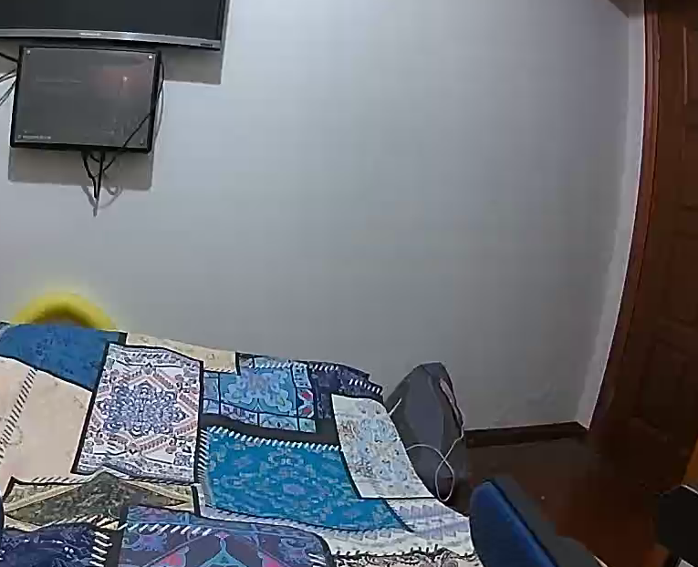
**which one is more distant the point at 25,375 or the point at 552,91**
point at 552,91

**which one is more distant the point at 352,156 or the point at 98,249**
point at 352,156

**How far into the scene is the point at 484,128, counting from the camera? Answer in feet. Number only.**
6.1

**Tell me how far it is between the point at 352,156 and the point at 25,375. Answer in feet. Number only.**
4.0

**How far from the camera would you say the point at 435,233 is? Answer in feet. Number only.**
6.1

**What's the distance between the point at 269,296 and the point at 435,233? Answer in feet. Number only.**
1.9

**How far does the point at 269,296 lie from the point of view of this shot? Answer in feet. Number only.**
5.5

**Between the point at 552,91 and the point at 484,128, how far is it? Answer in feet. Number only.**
1.2

